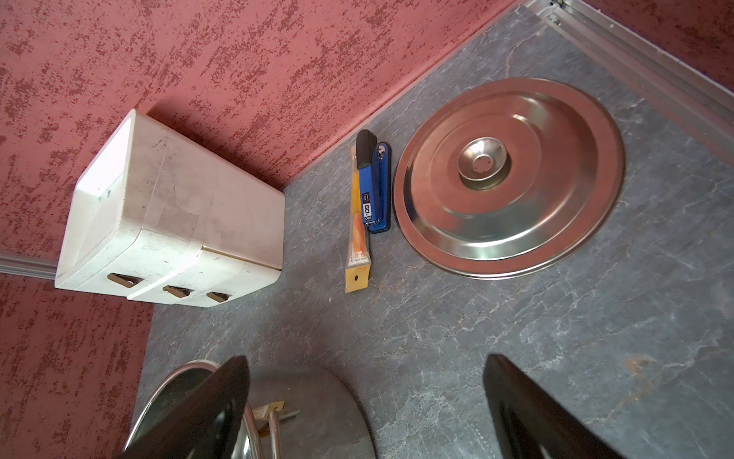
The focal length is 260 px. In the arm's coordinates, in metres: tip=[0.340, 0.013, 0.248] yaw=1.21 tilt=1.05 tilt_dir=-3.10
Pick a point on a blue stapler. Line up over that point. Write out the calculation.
Blue stapler: pixel (373, 153)
Spot straight below the gripper: (491, 365)
Error right in the image ≈ -0.105 m
Error up in the image ≈ 0.272 m
Image right, in the arm's axes = (cos(yaw), sin(yaw)) = (cos(1.21), sin(1.21)) = (0.353, 0.936)
Image up, in the arm's axes = (-sin(yaw), cos(yaw)) = (-0.936, 0.353)
Move = error right * image right + error up * image up = -0.105 * (0.353, 0.936) + 0.272 * (-0.936, 0.353) = (-0.292, -0.002) m
Target = tip + move = (0.340, 0.013) + (-0.292, -0.002) = (0.048, 0.011) m
Length of the move = sqrt((-0.292)^2 + (-0.002)^2) = 0.292 m
Lined up before moving (within 0.02 m)? 0.292 >= 0.02, so no
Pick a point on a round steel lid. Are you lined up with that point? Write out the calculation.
Round steel lid: pixel (508, 176)
Spot straight below the gripper: (491, 365)
Error right in the image ≈ 0.060 m
Error up in the image ≈ 0.188 m
Image right, in the arm's axes = (cos(yaw), sin(yaw)) = (cos(1.21), sin(1.21)) = (0.353, 0.936)
Image up, in the arm's axes = (-sin(yaw), cos(yaw)) = (-0.936, 0.353)
Move = error right * image right + error up * image up = 0.060 * (0.353, 0.936) + 0.188 * (-0.936, 0.353) = (-0.155, 0.123) m
Target = tip + move = (0.340, 0.013) + (-0.155, 0.123) = (0.185, 0.136) m
Length of the move = sqrt((-0.155)^2 + 0.123^2) = 0.198 m
Lined up (within 0.02 m)? 0.198 >= 0.02, so no
